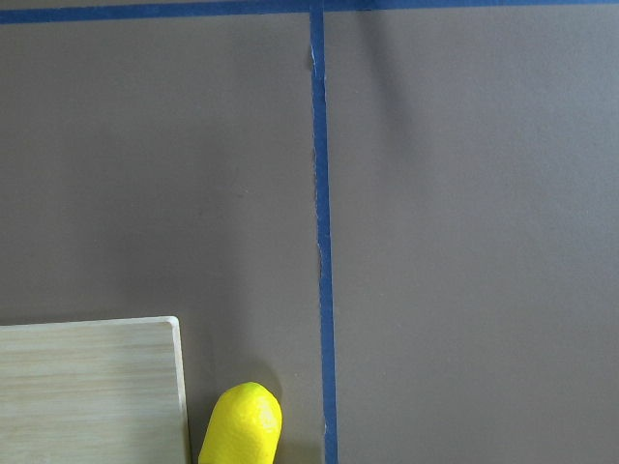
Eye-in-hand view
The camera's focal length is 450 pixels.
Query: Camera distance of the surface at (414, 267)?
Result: 34.9 centimeters
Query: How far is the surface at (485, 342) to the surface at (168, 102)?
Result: 30.8 centimeters
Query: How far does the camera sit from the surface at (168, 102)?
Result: 33.8 centimeters
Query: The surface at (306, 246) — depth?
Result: 34.7 centimeters
